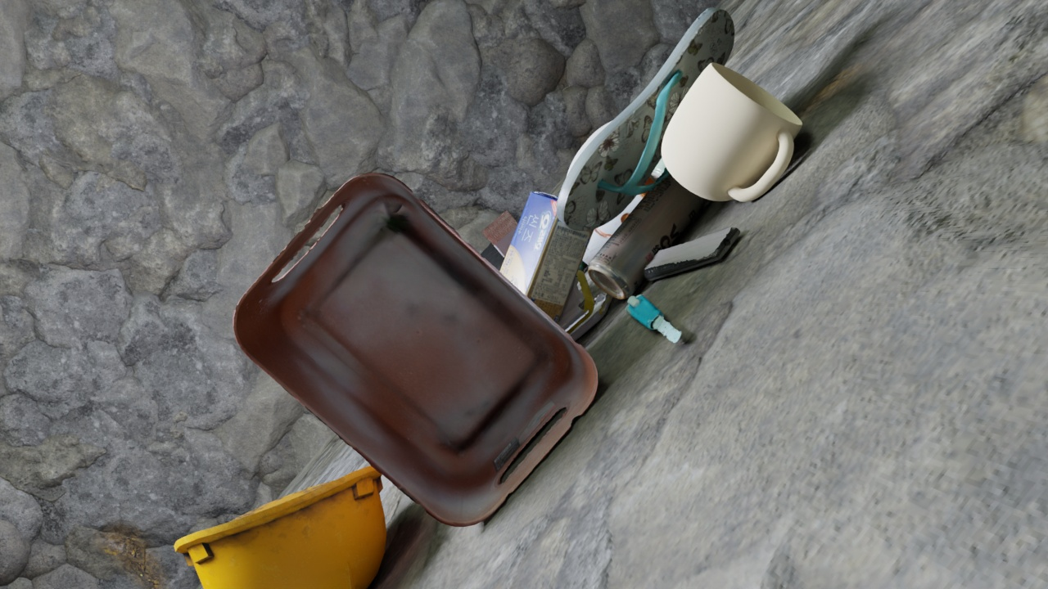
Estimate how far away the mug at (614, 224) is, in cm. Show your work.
Edges: (641, 193), (584, 263)
True span ≈ 10.3 cm
Span in the image = √((641 − 584)² + (263 − 193)²) = 90 px
Focal length ≈ 750 px
Depth = focal length × true span ÷ span in the image = 750 × 10.3 ÷ 90 = 85.8 cm
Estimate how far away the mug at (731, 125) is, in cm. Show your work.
Edges: (762, 87), (694, 194)
True span ≈ 11.2 cm
Span in the image = √((762 − 694)² + (194 − 87)²) = 127 px
Depth = focal length × true span ÷ span in the image = 750 × 11.2 ÷ 127 = 66.1 cm
